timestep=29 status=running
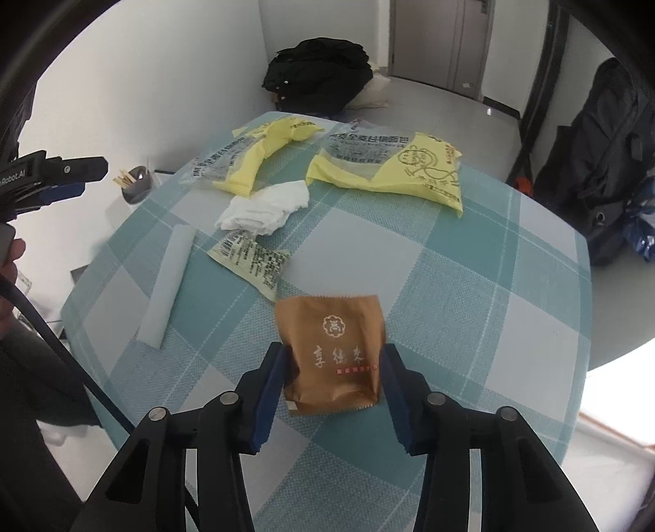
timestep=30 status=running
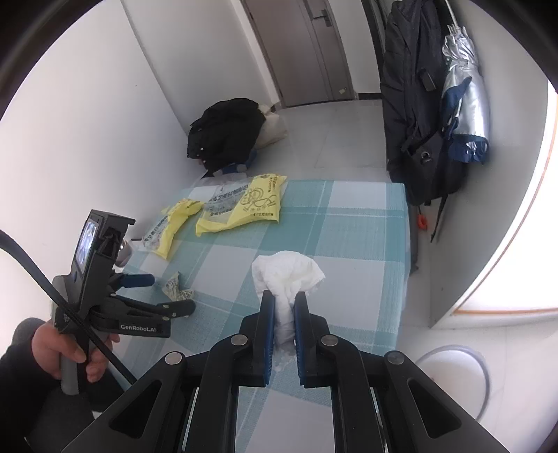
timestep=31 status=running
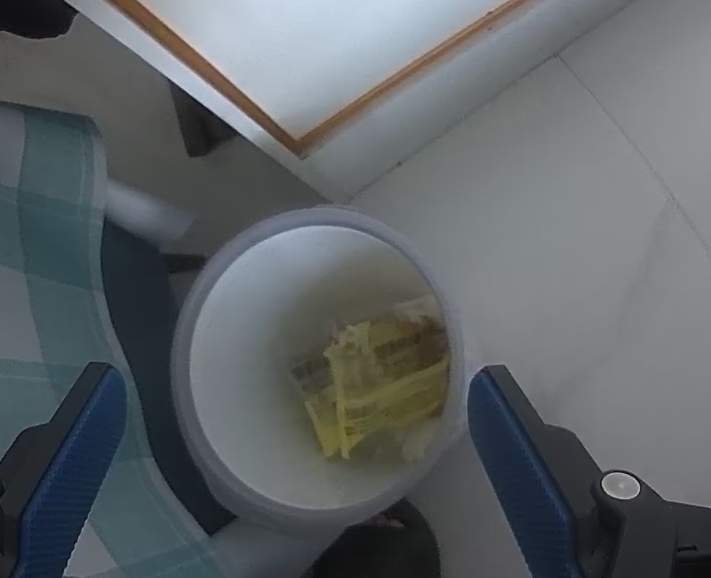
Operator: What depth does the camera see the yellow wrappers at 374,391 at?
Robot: About 0.468m.
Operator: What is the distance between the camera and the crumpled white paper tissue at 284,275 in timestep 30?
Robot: About 0.124m.
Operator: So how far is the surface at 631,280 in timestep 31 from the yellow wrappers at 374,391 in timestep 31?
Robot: About 0.262m.
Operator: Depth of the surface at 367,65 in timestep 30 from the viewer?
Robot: About 1.454m.
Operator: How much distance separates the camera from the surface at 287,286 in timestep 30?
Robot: About 0.121m.
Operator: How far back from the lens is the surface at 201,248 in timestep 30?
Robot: About 0.293m.
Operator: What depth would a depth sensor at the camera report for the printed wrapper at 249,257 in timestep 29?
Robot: About 0.154m.
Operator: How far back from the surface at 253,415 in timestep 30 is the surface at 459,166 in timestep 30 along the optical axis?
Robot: About 0.130m.
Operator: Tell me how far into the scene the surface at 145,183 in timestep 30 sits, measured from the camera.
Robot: About 0.934m.
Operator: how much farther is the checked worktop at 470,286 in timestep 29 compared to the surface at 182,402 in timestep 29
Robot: About 0.027m.
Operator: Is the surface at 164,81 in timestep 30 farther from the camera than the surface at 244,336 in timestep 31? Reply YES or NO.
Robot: YES.
